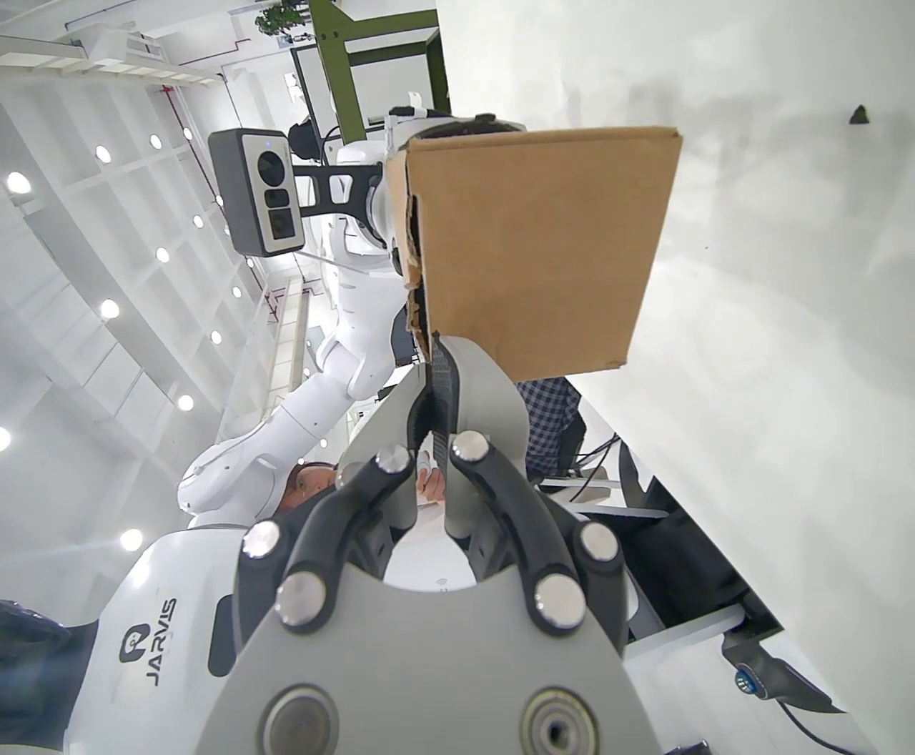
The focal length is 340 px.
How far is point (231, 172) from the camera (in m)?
0.178
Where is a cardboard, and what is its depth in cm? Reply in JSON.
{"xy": [529, 237], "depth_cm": 10.7}
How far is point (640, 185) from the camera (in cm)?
10.3
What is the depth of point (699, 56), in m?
0.164
